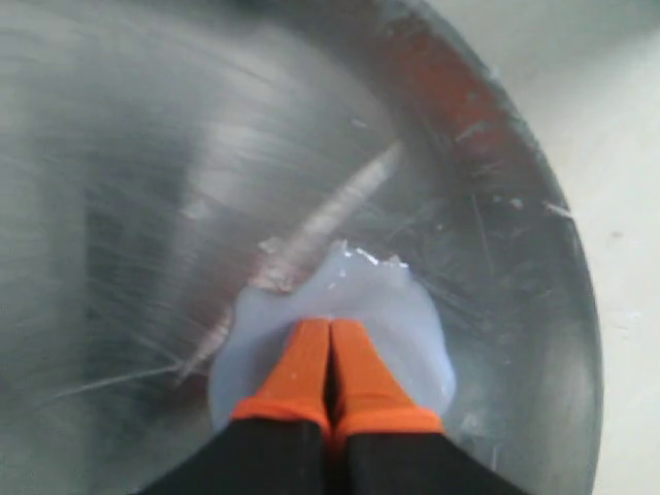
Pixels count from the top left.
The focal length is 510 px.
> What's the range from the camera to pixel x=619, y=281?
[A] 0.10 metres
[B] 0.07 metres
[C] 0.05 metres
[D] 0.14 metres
[D]
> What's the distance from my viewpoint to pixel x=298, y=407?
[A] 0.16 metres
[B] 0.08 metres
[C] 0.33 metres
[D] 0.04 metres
[B]
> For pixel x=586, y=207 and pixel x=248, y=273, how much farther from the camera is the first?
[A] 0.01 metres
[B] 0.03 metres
[B]
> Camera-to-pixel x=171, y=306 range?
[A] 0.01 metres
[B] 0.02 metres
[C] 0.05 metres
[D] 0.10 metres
[D]
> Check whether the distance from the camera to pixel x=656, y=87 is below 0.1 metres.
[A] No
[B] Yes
[A]
